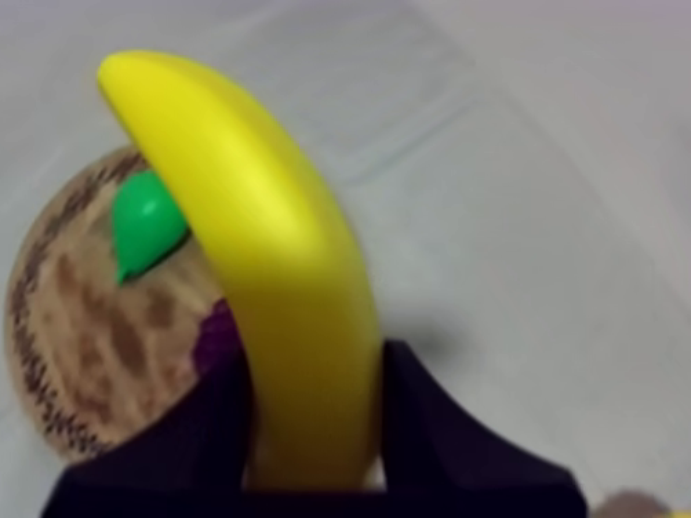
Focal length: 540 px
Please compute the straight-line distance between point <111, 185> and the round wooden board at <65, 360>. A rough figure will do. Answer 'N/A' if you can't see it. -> 155 mm
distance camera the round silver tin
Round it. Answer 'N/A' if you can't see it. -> N/A
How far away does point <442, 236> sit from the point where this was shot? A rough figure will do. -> 444 mm
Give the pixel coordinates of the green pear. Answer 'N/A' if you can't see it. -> <146, 228>
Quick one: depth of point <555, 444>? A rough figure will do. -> 396 mm
